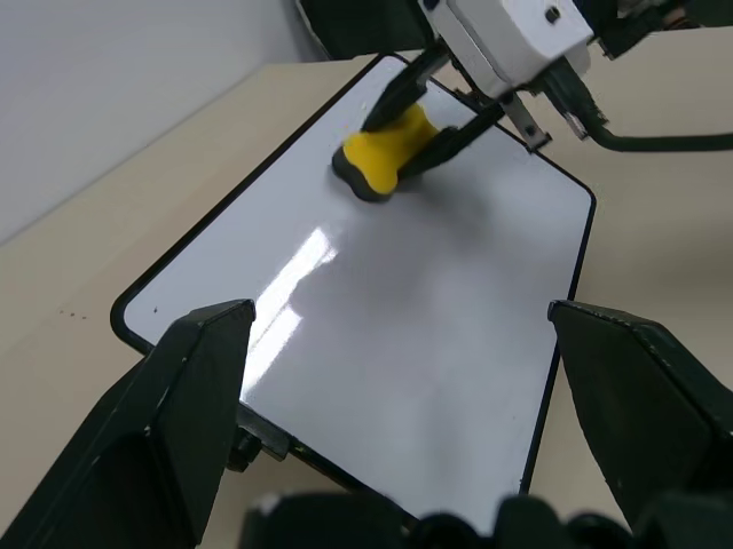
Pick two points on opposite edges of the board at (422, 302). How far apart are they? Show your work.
Real span: about 20.3 cm
Opposite edges: (240, 185), (551, 385)
Apparent span = sqrt((551 - 240)^2 + (385 - 185)^2) = 370 px
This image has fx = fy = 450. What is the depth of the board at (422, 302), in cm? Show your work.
Depth = focal length * real span / apparent span = 450 * 20.3 / 370 = 24.7 cm
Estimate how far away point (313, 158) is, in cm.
26.4
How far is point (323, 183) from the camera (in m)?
0.259
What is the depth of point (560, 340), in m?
0.101
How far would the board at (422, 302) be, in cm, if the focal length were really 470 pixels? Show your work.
Depth = focal length * real span / apparent span = 470 * 20.3 / 370 = 25.8 cm
